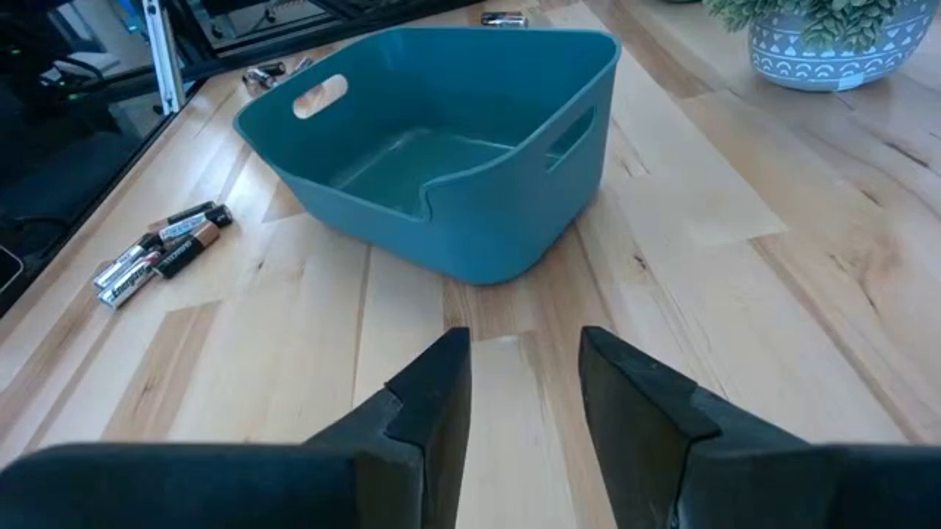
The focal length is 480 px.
Prompt: which direction should the robot hand go, and how much, to face the darker teal plastic bin at pixel (446, 162) straight on
In centimetres, please. Reply in plain English.
Response: Correction is 3.4 cm to the left and 0.6 cm up.

Prompt: From the fingertips, how far forward (along the gripper axis) is the silvery-and-dark battery at pixel (149, 243)? In centimetres, please. Reply in plain English.
Response: 23.0 cm along the approach axis.

Prompt: What's the straight-line gap from fingertip to the AA battery at pixel (203, 235)? In centimetres, please. Reply in plain English.
Response: Roughly 31.0 cm.

Prompt: From where this photo was taken, how far away is the darker teal plastic bin at pixel (446, 162)? In centimetres, please. Reply in plain English.
Response: 35.0 cm or so.

Prompt: Q: lateral offset of the silvery-and-dark battery at pixel (149, 243) from the end effector's fingertips. In centimetres, please. Reply in plain English.
Response: Close to 24.7 cm to the left.

